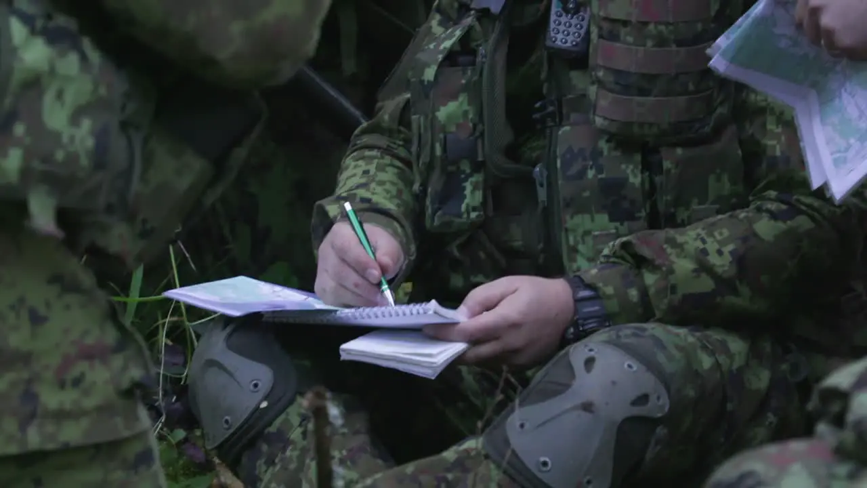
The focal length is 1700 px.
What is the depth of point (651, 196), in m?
2.138
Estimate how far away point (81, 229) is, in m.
1.535
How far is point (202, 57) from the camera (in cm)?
149.6
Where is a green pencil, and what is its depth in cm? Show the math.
Location: (368, 249)
Edges: (346, 201), (393, 306)
Apparent size = sqrt((393 - 346)^2 + (306 - 201)^2) = 115 px
Physical size: about 14.2 cm
Distance from the camera = focal length * physical size / apparent size = 1700 * 14.2 / 115 = 209.9 cm
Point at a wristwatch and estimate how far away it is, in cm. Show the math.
Location: (584, 312)
Edges: (584, 280), (584, 338)
Apparent size = 338 - 280 = 58 px
Physical size: about 6.9 cm
Distance from the camera = focal length * physical size / apparent size = 1700 * 6.9 / 58 = 202.2 cm
